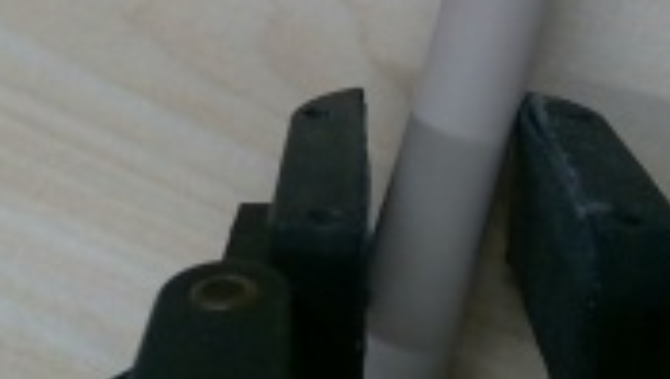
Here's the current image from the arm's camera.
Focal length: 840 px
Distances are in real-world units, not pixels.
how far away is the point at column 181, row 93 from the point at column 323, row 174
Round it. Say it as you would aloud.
five centimetres
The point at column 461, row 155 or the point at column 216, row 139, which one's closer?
the point at column 461, row 155
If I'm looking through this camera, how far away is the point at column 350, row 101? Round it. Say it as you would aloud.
nine centimetres
